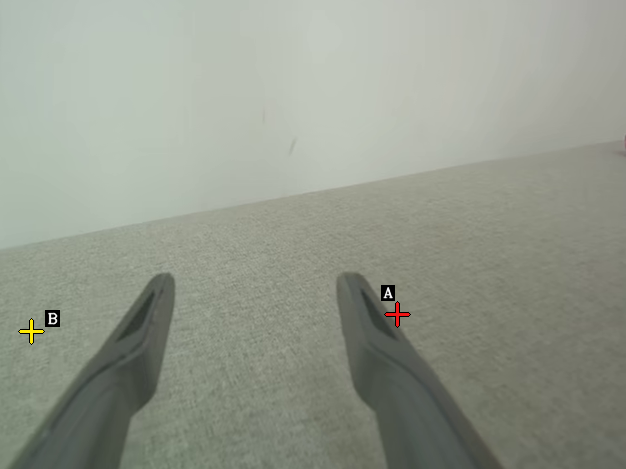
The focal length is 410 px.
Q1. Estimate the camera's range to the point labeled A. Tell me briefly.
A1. I'd say 15.3 centimetres.

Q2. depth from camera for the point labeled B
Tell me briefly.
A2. I'd estimate 13.6 centimetres.

